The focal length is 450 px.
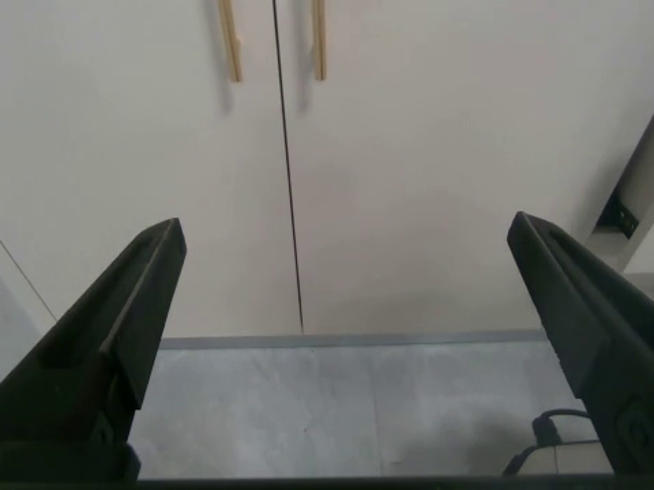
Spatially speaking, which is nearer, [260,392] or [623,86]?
[623,86]

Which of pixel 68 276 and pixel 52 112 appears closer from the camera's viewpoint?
pixel 52 112

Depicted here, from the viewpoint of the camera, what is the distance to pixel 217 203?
19.27 inches

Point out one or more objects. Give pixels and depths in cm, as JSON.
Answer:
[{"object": "cabinet doors", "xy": [296, 162], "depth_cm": 45.9}]

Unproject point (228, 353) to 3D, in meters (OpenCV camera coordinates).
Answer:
(-0.169, 0.183, 0.745)

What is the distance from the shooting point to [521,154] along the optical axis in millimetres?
473

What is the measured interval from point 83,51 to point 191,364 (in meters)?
0.509

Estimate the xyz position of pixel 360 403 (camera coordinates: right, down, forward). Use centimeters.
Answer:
(5.1, 25.0, 69.8)

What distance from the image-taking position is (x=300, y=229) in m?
0.521

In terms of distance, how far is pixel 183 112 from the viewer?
1.368 ft

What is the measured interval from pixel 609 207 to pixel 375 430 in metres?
0.447

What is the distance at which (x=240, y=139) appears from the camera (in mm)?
440

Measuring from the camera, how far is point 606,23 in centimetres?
38.9

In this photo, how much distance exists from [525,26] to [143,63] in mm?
332

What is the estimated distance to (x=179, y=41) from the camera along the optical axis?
374 mm

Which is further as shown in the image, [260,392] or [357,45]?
[260,392]

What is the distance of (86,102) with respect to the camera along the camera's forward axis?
0.406 meters

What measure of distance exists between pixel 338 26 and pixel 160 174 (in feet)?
0.763
